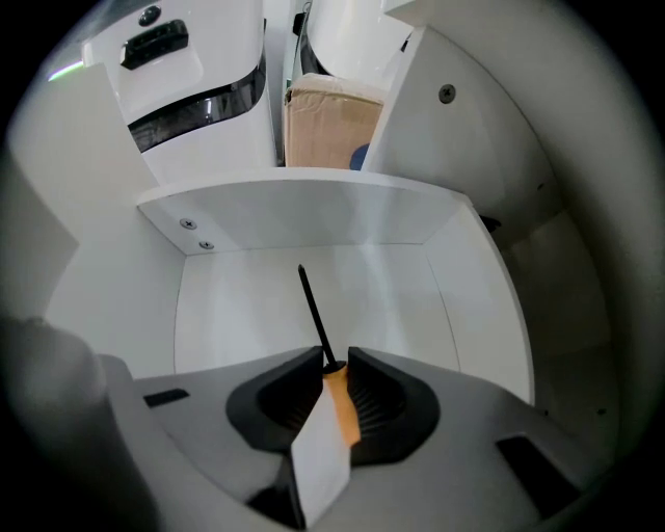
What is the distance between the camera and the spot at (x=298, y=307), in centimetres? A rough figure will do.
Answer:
14 cm.
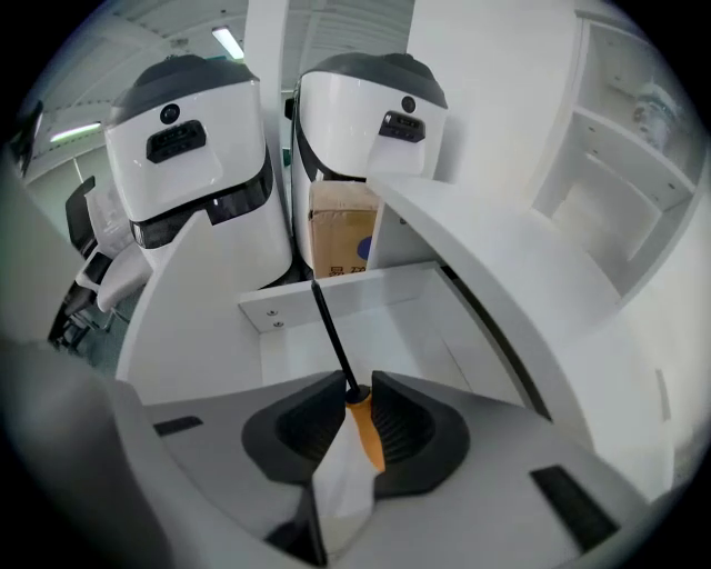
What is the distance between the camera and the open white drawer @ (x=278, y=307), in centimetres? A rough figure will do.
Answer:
21 cm.
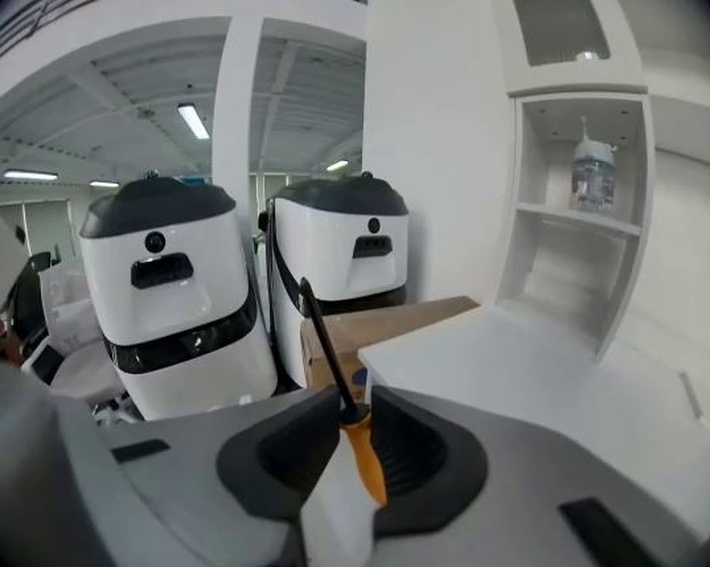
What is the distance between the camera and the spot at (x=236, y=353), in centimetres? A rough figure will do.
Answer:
60 cm.
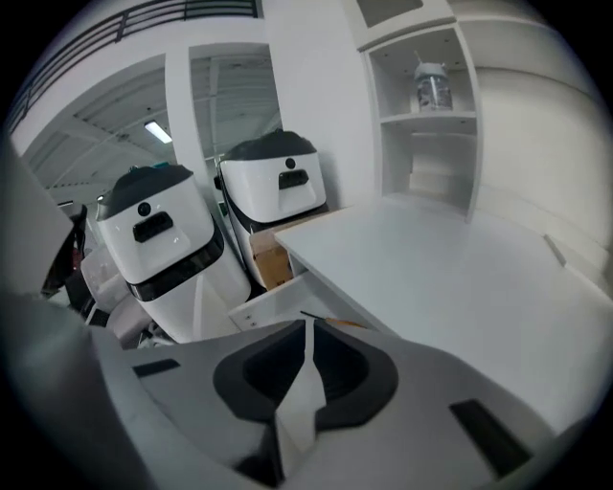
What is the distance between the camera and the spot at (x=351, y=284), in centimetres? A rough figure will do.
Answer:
17 cm.
